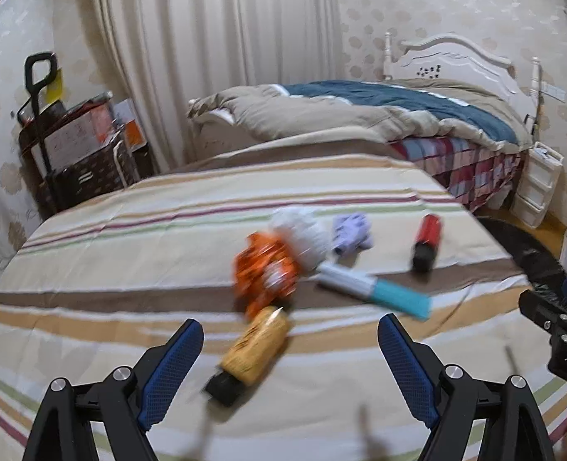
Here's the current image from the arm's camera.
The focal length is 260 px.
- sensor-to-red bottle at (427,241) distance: 0.195 metres
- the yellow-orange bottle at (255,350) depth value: 0.133 metres
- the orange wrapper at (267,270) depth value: 0.170 metres
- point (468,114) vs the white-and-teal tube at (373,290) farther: point (468,114)
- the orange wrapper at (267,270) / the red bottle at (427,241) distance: 0.139 metres
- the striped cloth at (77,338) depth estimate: 0.158 metres
